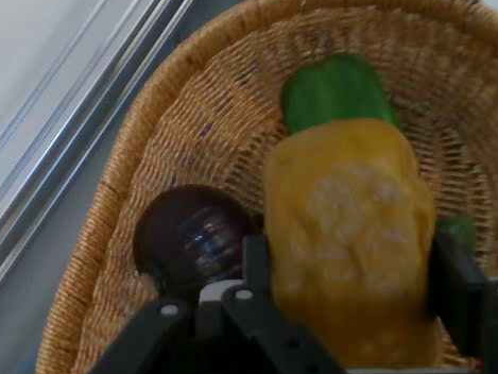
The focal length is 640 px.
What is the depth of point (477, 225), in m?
0.373
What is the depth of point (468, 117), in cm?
39.2
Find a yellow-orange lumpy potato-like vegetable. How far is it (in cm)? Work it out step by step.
Pixel: (353, 243)
Edges: (270, 249), (431, 241)
Size in pixels = √((431 − 270)² + (249 − 241)²) = 161 px
Actual size ≈ 4.2 cm
Distance = focal length × actual size ÷ size in pixels = 640 × 4.2 ÷ 161 = 16.7 cm
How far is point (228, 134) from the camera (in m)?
0.442
